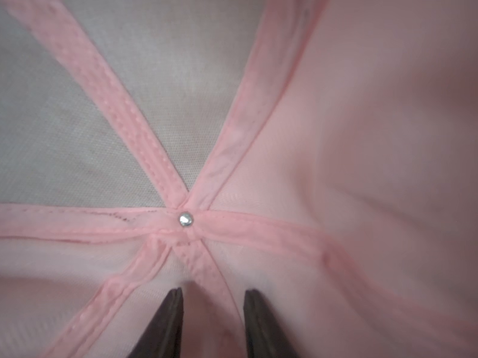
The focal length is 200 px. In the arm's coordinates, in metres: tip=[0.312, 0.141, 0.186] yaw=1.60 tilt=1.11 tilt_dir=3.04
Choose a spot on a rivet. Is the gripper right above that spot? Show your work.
Rivet: pixel (185, 218)
Where the gripper would land: (206, 303)
Gap right in the picture ~ -0.016 m
Gap up in the picture ~ 0.033 m
Picture right, in the arm's axes = (cos(yaw), sin(yaw)) = (cos(1.60), sin(1.60)) = (-0.029, 1.000)
Picture up, in the arm's axes = (-sin(yaw), cos(yaw)) = (-1.000, -0.029)
Move = gap right * picture right + gap up * picture up = -0.016 * (-0.029, 1.000) + 0.033 * (-1.000, -0.029) = (-0.033, -0.017) m
New position = tip + move = (0.312, 0.141) + (-0.033, -0.017) = (0.279, 0.124) m
Distance to move = sqrt((-0.033)**2 + (-0.017)**2) = 0.037 m
Lined up (within 0.02 m)? 0.037 >= 0.02, so no
